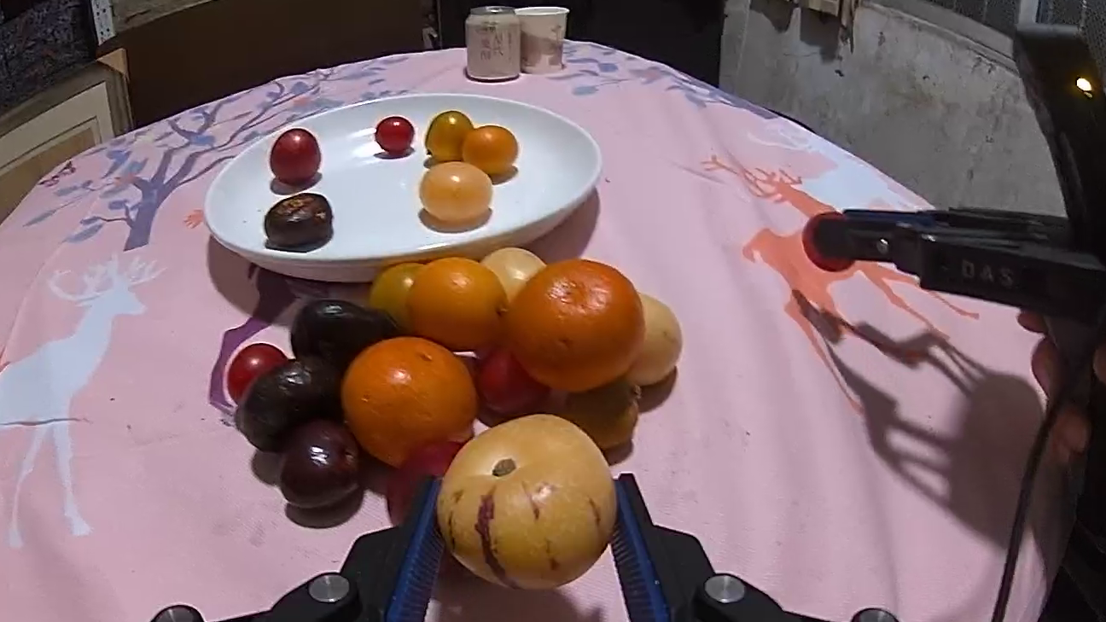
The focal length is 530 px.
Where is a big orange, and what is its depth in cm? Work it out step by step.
Position in the image: (573, 328)
Edge pixels: (537, 379), (618, 270)
Span in pixels = sqrt((618 - 537)^2 + (379 - 270)^2) = 136 px
Physical span ≈ 4.5 cm
Distance from the camera = focal length * physical span / span in pixels = 530 * 4.5 / 136 = 17.5 cm
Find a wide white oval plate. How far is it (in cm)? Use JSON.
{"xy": [369, 189], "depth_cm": 33.1}
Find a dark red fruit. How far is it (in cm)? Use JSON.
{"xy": [293, 159], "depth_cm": 31.4}
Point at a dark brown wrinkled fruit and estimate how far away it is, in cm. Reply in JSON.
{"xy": [302, 220], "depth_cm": 26.5}
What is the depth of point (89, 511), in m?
0.153
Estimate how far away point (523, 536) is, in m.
0.097
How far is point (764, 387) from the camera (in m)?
0.213
